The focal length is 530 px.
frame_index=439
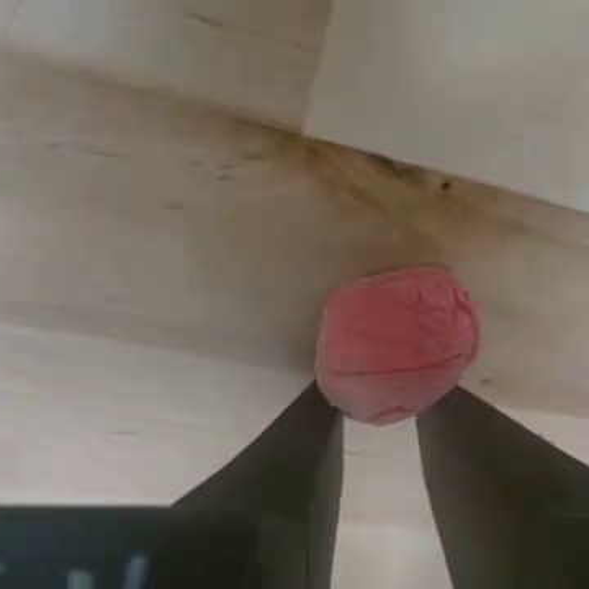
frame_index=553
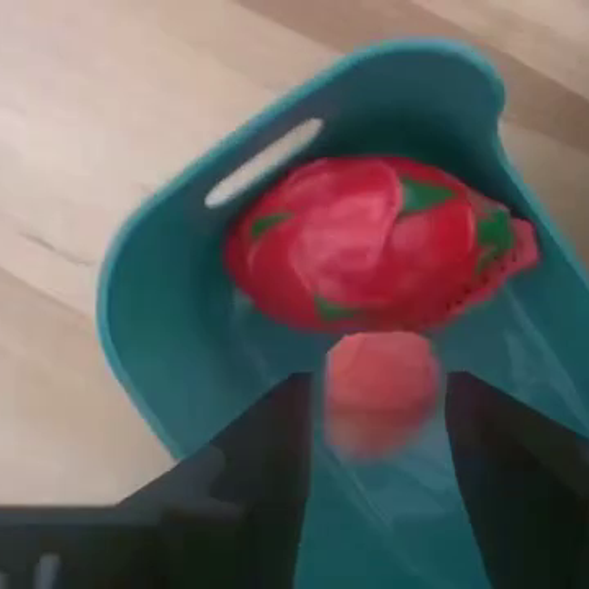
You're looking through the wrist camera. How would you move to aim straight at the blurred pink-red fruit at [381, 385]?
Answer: left: 0.2 cm / up: 0.4 cm
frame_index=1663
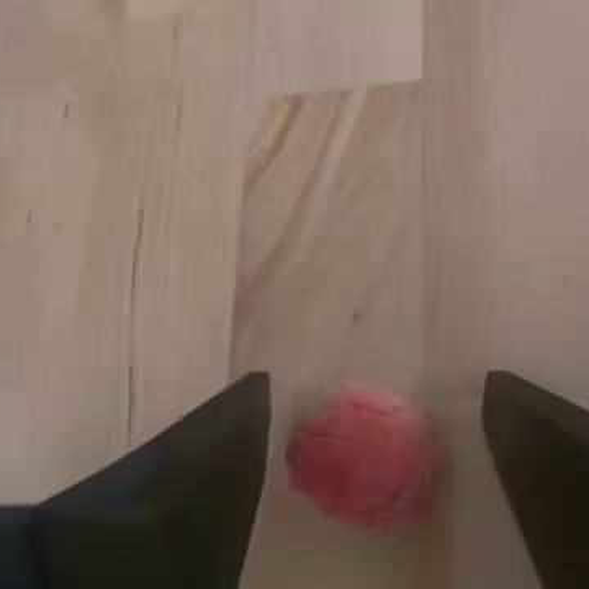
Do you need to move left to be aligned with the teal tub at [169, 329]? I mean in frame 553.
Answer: yes
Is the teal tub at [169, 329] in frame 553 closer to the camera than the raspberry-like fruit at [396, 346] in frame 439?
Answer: no
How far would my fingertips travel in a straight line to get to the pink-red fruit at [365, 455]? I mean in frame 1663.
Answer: around 1.8 cm
